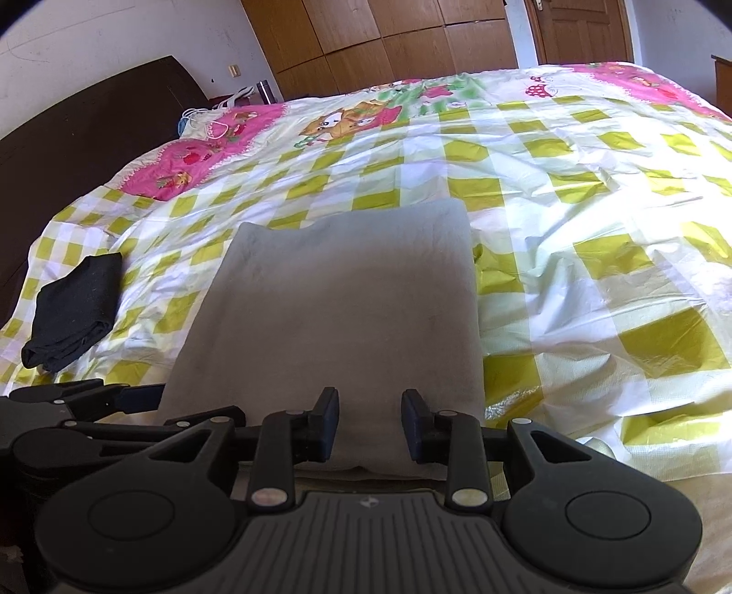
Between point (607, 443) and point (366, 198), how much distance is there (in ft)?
1.089

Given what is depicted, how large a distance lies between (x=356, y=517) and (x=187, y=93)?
1.782m

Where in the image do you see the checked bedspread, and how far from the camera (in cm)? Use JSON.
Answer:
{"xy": [571, 255], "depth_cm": 23.0}

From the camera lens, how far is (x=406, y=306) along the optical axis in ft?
0.624

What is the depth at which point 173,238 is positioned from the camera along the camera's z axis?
0.521 m

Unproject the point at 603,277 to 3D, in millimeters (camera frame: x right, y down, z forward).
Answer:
(165, -28, 199)

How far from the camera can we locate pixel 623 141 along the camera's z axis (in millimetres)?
307

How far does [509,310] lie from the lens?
21.3cm

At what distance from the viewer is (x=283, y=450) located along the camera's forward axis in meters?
0.074

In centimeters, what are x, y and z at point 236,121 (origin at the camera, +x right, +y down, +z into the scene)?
(-54.3, -79.8, 114.8)

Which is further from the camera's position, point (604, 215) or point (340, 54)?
point (340, 54)

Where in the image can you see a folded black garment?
(73, 315)

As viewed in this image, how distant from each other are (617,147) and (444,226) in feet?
0.972

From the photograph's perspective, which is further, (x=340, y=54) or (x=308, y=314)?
(x=340, y=54)

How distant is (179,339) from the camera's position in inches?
11.84

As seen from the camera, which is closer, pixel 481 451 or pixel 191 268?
pixel 481 451

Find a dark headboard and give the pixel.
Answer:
(92, 119)

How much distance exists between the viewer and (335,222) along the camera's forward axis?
0.942 ft

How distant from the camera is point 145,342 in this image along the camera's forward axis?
1.039 ft

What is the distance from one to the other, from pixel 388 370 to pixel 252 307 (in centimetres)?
10.6
